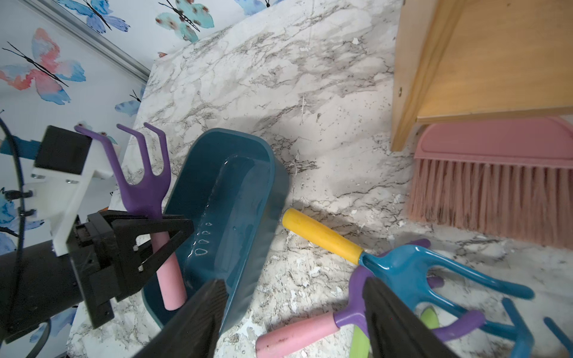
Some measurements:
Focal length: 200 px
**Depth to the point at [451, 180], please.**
I'd say 198 mm.

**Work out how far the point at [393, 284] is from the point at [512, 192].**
It comes to 130 mm.

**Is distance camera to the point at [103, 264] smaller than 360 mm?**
Yes.

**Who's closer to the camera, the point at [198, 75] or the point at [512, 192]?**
Looks like the point at [512, 192].

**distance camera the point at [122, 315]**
It's 378 mm away.

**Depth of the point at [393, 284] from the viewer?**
I'd estimate 183 mm.

